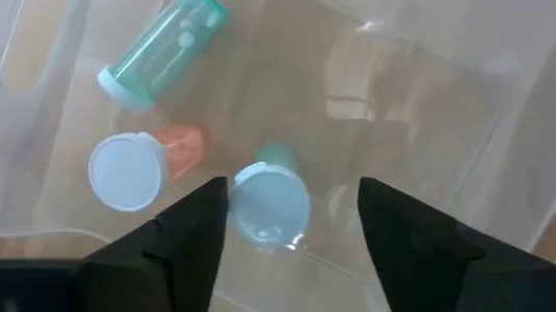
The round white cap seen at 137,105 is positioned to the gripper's left.
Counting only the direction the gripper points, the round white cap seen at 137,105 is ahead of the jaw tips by 2.3 in.
